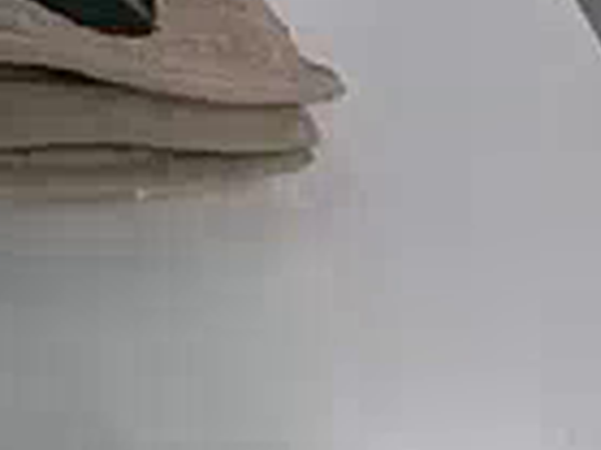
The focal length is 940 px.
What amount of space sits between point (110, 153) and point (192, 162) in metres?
0.02

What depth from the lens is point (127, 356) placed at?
0.912ft

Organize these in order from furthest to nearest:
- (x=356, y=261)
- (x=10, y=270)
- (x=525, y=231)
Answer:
(x=525, y=231), (x=356, y=261), (x=10, y=270)

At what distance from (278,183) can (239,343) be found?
0.206 feet

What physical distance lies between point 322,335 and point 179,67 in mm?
94

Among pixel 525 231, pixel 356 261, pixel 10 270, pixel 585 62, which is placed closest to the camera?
pixel 10 270

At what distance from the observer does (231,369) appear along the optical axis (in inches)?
11.45

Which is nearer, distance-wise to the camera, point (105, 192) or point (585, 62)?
point (105, 192)

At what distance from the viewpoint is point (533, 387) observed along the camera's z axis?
34.8cm

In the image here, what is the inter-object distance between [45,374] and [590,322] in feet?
0.71

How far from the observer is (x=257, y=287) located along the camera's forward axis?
308 millimetres

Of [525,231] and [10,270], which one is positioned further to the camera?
[525,231]

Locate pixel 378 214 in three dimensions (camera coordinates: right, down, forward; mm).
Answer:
(29, -4, 348)

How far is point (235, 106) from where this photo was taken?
30.8 centimetres

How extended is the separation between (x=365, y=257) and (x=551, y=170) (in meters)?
0.12

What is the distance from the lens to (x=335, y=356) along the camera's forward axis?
311 millimetres

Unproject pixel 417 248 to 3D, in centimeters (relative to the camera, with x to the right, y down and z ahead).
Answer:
(4.4, 0.9, 35.0)

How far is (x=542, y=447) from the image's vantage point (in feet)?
1.10

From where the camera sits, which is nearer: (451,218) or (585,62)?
(451,218)

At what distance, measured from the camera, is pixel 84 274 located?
0.929 ft

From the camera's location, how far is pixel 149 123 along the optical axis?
292 mm

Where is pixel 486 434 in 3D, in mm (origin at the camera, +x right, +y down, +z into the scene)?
(65, 74, 326)

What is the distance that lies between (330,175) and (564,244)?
114 mm
